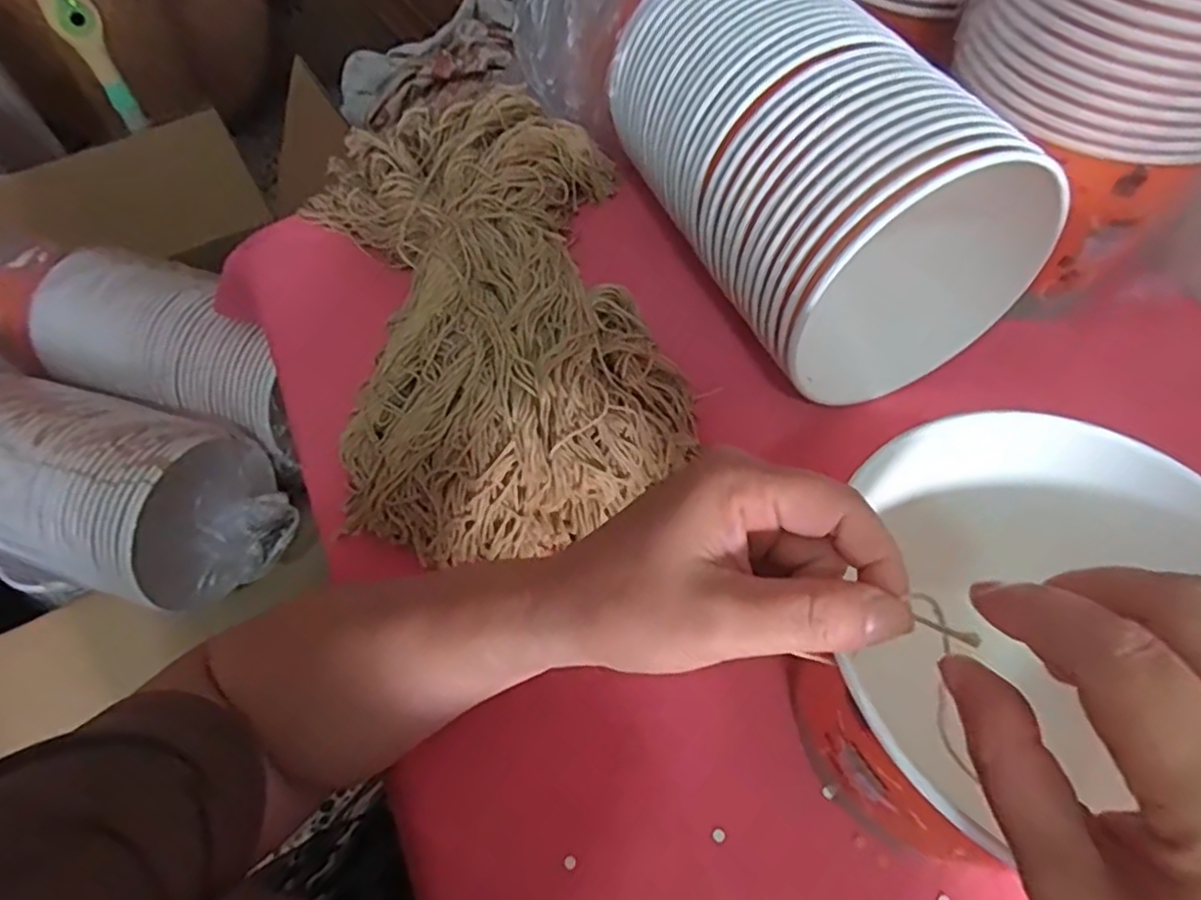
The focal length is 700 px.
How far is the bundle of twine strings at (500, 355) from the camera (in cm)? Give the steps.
Edge pixels: (479, 90), (539, 556)
Physical span ≈ 30.8 cm
Apparent span = √((539 − 479)² + (556 − 90)²) = 470 px
Distance from the camera = focal length × physical span ÷ apparent span = 700 × 30.8 ÷ 470 = 45.9 cm
